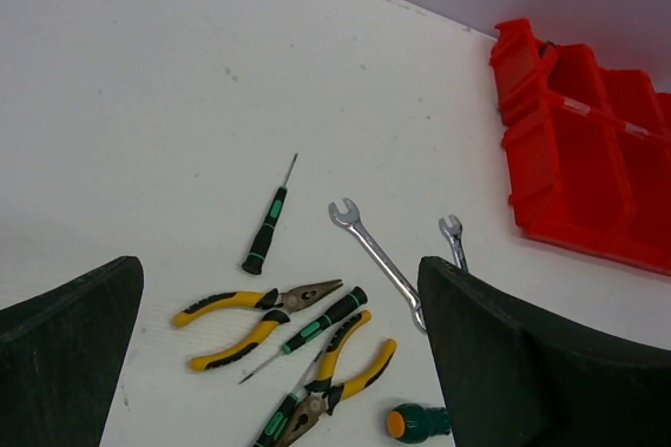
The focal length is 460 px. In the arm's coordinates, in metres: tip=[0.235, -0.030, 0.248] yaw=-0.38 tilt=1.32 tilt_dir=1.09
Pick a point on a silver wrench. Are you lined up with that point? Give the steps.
Silver wrench: at (349, 221)
Spot straight below the gripper: (174, 357)
Offset right in the picture ≈ 0.167 m
Offset up in the picture ≈ 0.145 m
Picture right, in the arm's axes = (cos(yaw), sin(yaw)) = (cos(-0.38), sin(-0.38)) = (0.929, -0.371)
Picture up, in the arm's axes = (-sin(yaw), cos(yaw)) = (0.371, 0.929)
Move = offset right × picture right + offset up × picture up = 0.167 × (0.929, -0.371) + 0.145 × (0.371, 0.929) = (0.209, 0.073) m
Target = tip + move = (0.235, -0.030) + (0.209, 0.073) = (0.444, 0.043) m
Length of the move = √(0.209² + 0.073²) = 0.221 m
Lined up (within 0.02 m)? 0.221 ≥ 0.02, so no
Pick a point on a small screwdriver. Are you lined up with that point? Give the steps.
Small screwdriver: at (261, 244)
Spot straight below the gripper: (174, 357)
Offset right in the picture ≈ 0.069 m
Offset up in the picture ≈ 0.104 m
Picture right, in the arm's axes = (cos(yaw), sin(yaw)) = (cos(-0.38), sin(-0.38)) = (0.929, -0.371)
Picture up, in the arm's axes = (-sin(yaw), cos(yaw)) = (0.371, 0.929)
Move = offset right × picture right + offset up × picture up = 0.069 × (0.929, -0.371) + 0.104 × (0.371, 0.929) = (0.103, 0.071) m
Target = tip + move = (0.235, -0.030) + (0.103, 0.071) = (0.338, 0.041) m
Length of the move = √(0.103² + 0.071²) = 0.125 m
Lined up (within 0.02 m)? 0.125 ≥ 0.02, so no
